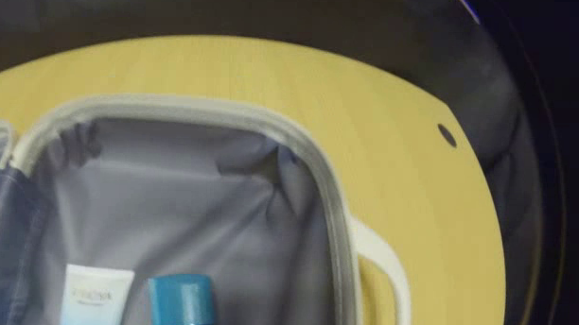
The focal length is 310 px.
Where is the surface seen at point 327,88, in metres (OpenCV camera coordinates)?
(0.062, -0.123, 0.445)

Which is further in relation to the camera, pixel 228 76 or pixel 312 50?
pixel 312 50

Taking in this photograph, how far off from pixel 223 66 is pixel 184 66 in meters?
0.055

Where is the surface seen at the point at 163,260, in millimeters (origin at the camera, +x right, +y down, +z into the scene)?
(-84, 74, 186)

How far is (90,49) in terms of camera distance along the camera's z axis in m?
0.443

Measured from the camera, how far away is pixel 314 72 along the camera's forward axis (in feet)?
1.547

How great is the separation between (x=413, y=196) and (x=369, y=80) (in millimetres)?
253

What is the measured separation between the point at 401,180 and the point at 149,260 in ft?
0.939

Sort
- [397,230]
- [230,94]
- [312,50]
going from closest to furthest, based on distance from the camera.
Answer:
[397,230], [230,94], [312,50]

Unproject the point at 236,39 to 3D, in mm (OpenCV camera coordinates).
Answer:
(-66, -249, 509)

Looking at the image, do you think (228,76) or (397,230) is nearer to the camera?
(397,230)

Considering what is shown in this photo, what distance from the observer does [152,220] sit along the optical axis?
203 mm

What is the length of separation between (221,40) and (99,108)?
0.365m

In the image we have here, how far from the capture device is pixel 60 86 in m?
0.363

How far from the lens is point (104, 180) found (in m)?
0.209

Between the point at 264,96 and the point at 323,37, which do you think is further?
the point at 323,37

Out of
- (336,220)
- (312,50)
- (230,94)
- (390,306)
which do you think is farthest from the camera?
(312,50)

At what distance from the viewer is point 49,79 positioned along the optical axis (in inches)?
14.79

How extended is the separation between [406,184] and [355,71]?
0.855 ft

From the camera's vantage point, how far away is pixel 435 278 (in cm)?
27.4

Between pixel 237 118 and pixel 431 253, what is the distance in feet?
0.789

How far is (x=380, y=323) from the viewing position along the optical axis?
0.226 m

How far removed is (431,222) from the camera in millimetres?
322
